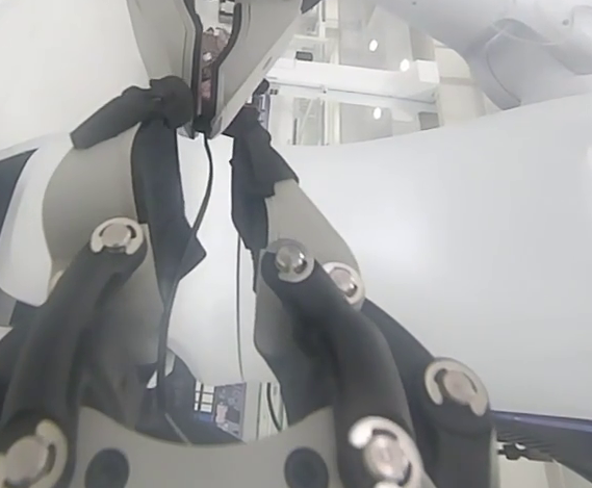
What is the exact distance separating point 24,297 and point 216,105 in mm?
313

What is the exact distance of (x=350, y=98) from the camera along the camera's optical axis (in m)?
4.889

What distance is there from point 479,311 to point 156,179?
0.982 feet

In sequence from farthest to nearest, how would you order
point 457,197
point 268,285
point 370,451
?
point 457,197
point 268,285
point 370,451

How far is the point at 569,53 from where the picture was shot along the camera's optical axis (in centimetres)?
44.7

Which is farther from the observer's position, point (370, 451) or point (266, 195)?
point (266, 195)

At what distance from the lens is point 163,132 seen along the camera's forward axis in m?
0.113

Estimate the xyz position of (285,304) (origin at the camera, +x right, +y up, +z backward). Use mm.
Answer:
(-3, -10, -88)

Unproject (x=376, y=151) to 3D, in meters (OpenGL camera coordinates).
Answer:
(0.067, 0.086, -0.419)

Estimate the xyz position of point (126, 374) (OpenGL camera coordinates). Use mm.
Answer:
(-31, -22, -86)

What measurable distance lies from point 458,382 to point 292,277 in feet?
0.098

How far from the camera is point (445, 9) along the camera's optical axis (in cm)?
43.8

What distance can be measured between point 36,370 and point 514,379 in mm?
342

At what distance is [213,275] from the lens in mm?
367

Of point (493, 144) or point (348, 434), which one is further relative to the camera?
point (493, 144)

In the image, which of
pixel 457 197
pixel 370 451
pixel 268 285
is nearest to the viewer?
pixel 370 451

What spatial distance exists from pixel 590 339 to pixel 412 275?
106 mm

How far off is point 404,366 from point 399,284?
11.33 inches

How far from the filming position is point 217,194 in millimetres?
377

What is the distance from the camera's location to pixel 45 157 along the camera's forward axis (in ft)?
1.243

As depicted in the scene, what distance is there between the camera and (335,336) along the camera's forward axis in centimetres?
8.3

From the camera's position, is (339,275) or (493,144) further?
(493,144)

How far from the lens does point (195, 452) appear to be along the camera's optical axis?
67mm
